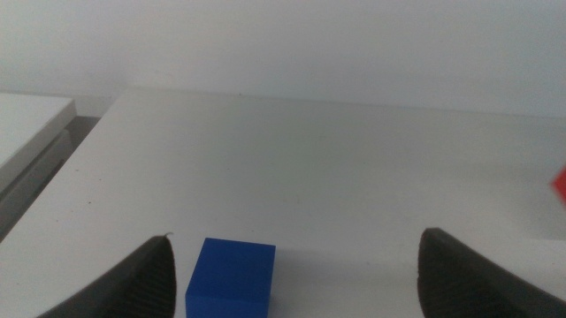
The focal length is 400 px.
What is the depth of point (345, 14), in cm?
55.6
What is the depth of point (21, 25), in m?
0.570
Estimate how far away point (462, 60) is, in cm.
58.7
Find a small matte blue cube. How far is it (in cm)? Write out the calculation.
Location: (228, 291)
Edges: (192, 277), (269, 285)
Size in pixels = √((269 − 192)² + (285 − 277)²) = 77 px
Real size ≈ 5.0 cm
Distance from the camera = focal length × real size / size in pixels = 400 × 5.0 / 77 = 26.0 cm
